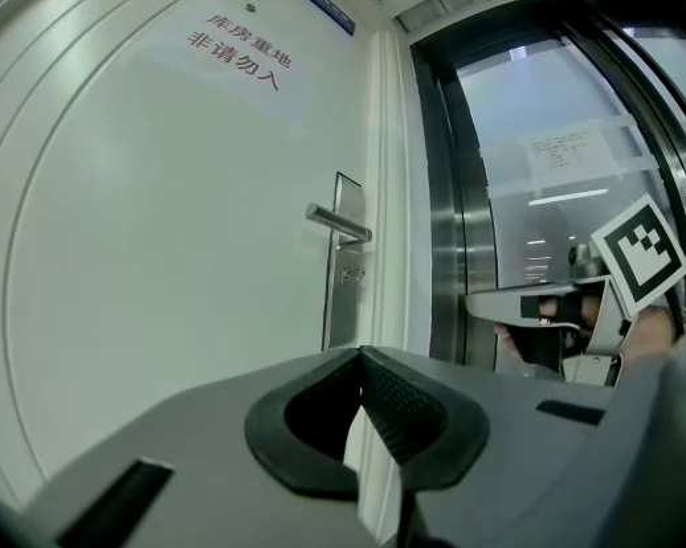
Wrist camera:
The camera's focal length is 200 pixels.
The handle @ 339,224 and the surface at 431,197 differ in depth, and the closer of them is the handle @ 339,224.
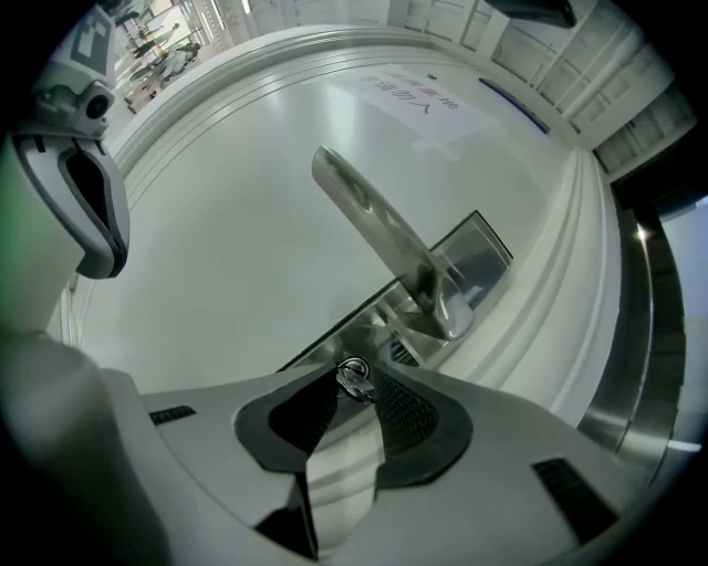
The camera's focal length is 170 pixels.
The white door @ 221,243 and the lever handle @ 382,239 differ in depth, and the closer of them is the lever handle.
